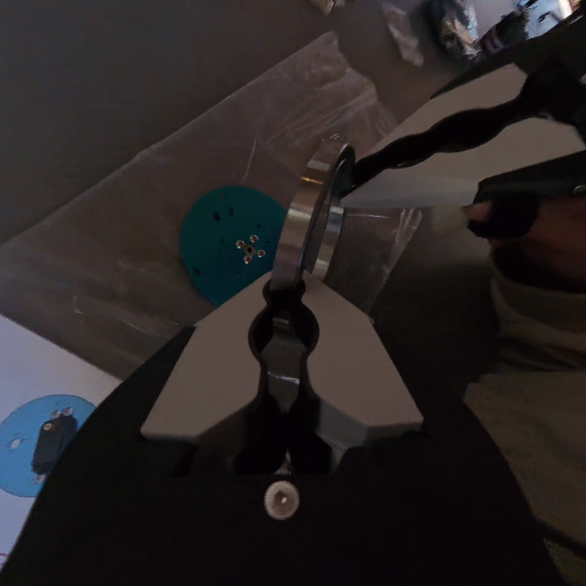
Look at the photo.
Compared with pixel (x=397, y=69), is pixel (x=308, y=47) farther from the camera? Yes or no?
No
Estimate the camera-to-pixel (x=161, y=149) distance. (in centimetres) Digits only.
16.7
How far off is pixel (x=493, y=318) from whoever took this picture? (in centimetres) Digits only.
32.2
